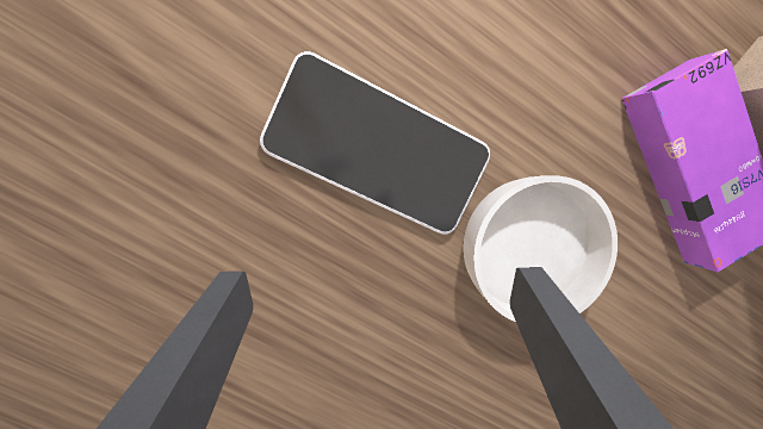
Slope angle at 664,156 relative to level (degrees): 90
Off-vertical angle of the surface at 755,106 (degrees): 0
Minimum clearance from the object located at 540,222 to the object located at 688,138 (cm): 6.1
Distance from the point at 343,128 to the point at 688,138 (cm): 24.7
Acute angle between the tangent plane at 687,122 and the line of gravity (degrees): 90
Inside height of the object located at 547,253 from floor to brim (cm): 2.3
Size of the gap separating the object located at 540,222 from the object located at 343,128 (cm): 0.8
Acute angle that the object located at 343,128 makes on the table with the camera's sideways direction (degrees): 25
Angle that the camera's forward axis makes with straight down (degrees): 11
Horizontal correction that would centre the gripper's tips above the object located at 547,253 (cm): 13.8
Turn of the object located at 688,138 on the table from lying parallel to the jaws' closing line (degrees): 62
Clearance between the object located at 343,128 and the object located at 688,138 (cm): 11.5
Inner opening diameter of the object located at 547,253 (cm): 10.1
